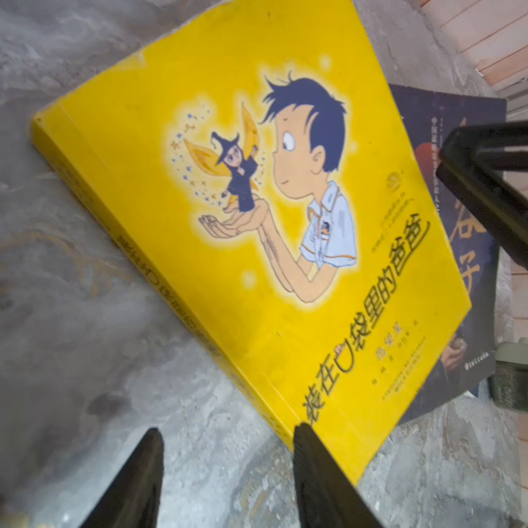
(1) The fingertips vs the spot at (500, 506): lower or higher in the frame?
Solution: Higher
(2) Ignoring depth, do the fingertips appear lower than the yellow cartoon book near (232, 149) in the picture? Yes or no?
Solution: Yes
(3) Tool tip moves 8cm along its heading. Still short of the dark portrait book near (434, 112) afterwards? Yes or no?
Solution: Yes
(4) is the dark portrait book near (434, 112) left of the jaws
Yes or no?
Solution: No
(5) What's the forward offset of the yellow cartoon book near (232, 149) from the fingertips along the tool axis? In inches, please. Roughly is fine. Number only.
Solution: 2
